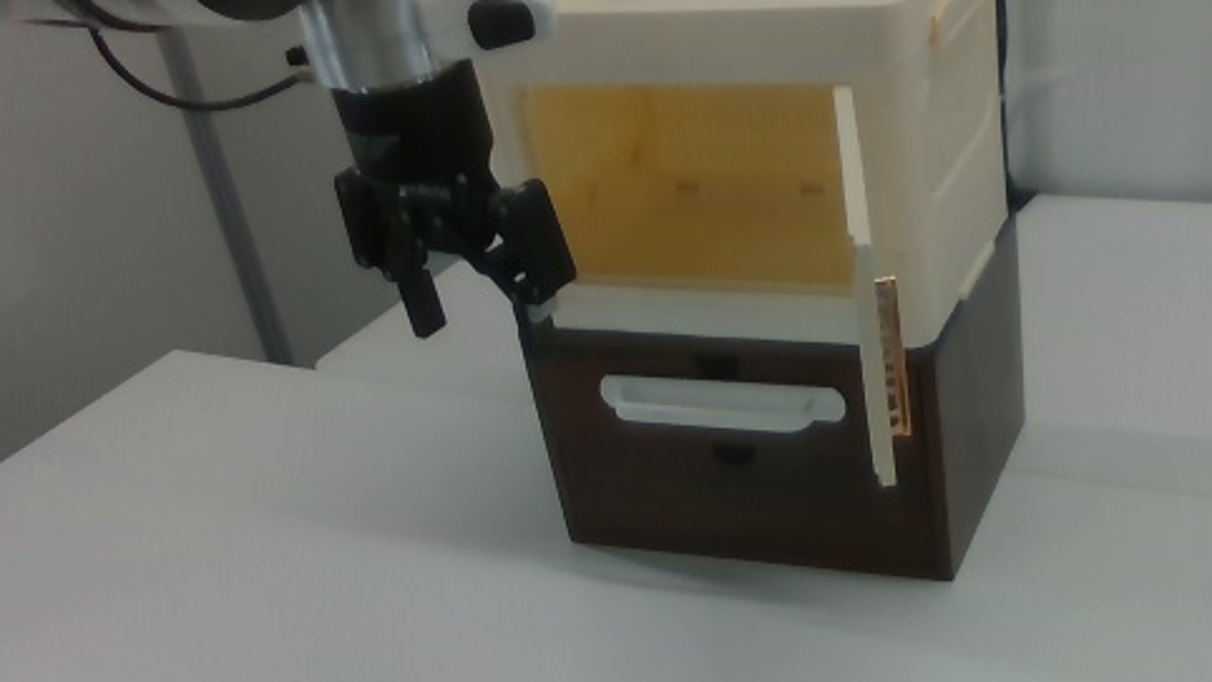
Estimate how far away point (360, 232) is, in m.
0.891
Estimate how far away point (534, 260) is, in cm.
82.0
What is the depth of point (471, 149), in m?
0.814
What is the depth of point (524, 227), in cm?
81.2
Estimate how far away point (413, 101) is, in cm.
78.5
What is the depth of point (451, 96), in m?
0.796
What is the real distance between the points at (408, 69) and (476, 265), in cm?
11.4
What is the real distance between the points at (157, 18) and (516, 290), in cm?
22.4
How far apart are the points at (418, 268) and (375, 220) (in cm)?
3.7
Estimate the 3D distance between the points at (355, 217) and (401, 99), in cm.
11.6
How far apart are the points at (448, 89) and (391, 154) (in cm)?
4.6
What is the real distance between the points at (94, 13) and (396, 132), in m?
0.149
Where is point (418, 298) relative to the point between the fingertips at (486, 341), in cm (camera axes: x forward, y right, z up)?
0.7, -4.2, 2.6
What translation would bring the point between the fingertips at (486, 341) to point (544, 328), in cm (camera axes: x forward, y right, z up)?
-4.3, 4.1, 0.2
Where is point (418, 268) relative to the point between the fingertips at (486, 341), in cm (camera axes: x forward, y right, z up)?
0.4, -4.1, 4.4
